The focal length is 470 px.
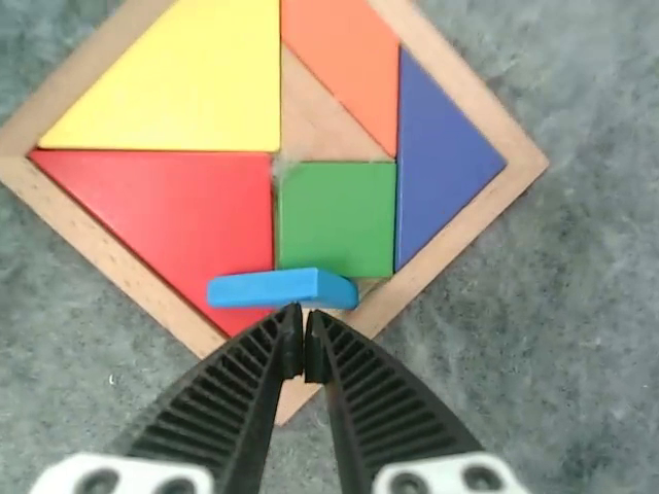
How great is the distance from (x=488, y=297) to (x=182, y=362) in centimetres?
10.8

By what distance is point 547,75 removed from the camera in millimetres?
156

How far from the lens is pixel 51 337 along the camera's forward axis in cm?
15.6

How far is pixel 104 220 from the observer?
14.7cm

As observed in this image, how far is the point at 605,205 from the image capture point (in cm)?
16.3

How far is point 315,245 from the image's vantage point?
150mm

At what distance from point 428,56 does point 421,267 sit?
6.8cm

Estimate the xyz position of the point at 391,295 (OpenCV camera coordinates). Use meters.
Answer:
(0.022, 0.018, 0.156)

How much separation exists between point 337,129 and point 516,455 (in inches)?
5.30

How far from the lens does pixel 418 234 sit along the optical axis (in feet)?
0.507

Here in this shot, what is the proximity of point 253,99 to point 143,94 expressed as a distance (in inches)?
1.33

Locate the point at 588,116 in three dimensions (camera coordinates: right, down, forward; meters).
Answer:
(0.089, -0.042, 0.159)

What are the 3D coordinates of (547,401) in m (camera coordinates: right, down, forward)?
(0.081, 0.058, 0.171)

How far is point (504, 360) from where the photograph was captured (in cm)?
16.8

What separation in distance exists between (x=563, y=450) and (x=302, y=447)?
3.81 inches

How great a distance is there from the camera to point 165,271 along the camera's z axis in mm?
150

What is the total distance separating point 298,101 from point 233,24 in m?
0.030

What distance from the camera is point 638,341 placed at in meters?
0.170
